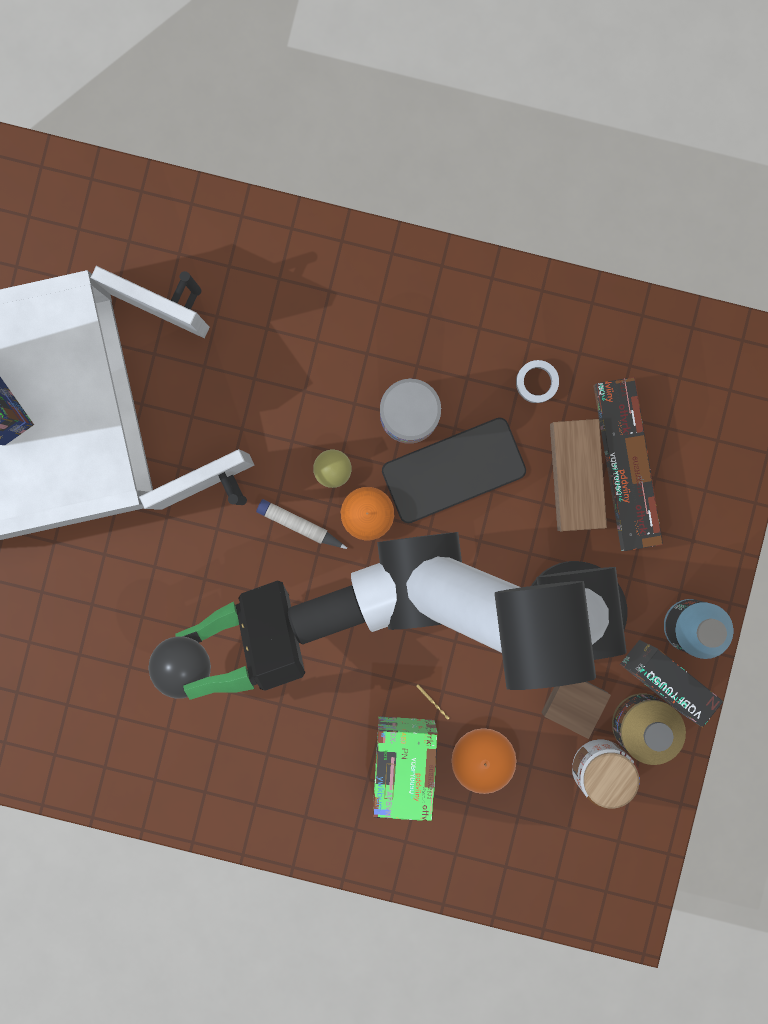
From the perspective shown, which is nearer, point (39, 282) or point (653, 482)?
point (39, 282)

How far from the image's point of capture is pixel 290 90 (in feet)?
10.23

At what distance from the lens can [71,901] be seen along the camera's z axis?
10.216 feet

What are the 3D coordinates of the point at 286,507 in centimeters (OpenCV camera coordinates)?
(-11.0, -0.5, 251.0)

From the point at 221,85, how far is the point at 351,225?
69.2 centimetres

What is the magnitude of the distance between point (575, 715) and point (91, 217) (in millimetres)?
778

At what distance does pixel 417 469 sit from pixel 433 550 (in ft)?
0.63

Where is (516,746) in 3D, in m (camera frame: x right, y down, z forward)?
(0.149, 0.264, 2.509)

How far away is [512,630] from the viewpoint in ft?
6.93

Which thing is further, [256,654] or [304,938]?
[304,938]

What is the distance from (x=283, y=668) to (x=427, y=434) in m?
0.30

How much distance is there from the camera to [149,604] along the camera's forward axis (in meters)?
2.51

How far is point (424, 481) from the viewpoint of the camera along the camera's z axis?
2.50 m

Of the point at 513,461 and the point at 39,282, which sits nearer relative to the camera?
the point at 39,282

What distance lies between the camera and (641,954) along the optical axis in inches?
98.77

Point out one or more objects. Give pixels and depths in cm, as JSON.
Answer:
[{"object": "can", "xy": [410, 410], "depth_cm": 238.8}, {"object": "box", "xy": [628, 464], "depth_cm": 246.9}]

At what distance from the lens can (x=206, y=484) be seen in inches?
95.58

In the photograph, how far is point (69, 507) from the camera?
2.33 metres
